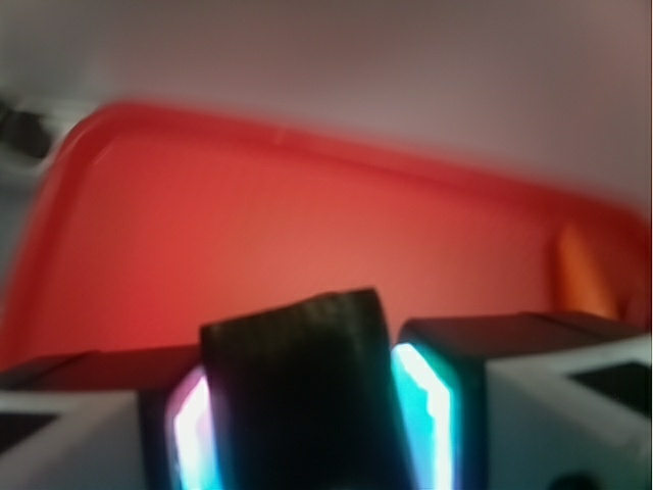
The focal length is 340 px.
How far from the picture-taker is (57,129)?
0.240 metres

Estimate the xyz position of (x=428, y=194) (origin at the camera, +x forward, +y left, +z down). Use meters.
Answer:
(0.219, -0.077, -0.036)

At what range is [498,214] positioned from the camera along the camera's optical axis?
0.214 metres

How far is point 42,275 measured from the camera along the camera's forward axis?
0.222 m

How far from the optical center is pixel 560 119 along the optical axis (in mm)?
216

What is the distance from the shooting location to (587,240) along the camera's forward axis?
0.678 feet

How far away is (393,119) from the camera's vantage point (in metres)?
0.219

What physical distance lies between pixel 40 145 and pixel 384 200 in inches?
10.07

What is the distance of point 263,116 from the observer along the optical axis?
0.757 ft

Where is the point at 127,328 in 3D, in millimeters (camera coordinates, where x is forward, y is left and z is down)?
(212, 118, 50)

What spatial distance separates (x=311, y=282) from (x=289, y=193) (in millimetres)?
61

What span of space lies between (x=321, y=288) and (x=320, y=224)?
0.042 m

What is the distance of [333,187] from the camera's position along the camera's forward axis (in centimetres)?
22.3

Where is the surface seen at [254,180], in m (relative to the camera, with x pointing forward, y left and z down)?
(0.227, 0.038, -0.047)

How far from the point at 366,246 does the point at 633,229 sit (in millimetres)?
176

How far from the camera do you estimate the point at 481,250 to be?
0.210 m

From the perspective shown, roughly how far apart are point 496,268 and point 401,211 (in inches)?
2.72

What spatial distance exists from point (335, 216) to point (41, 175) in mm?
221
